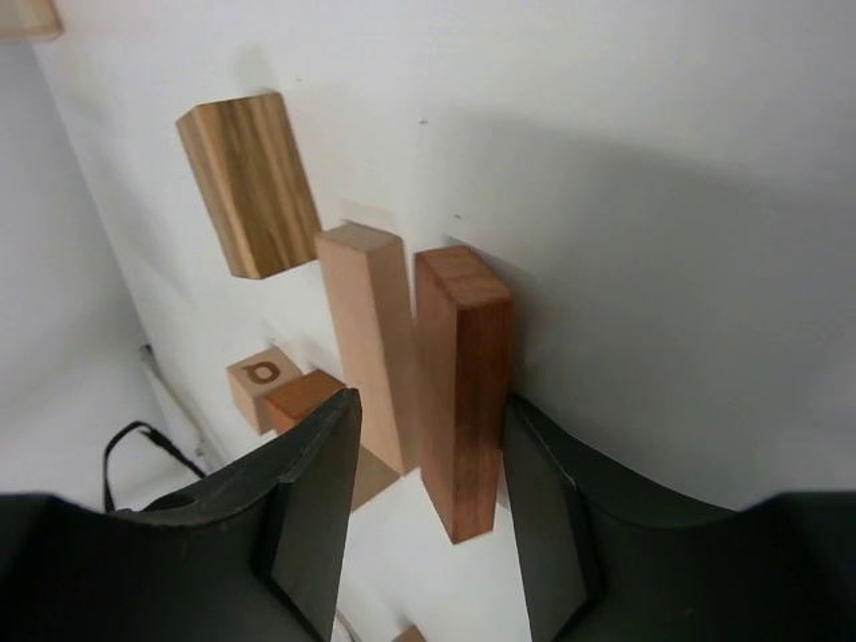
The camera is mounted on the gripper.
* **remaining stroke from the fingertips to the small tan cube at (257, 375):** 8.0cm
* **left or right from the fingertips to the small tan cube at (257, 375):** Left
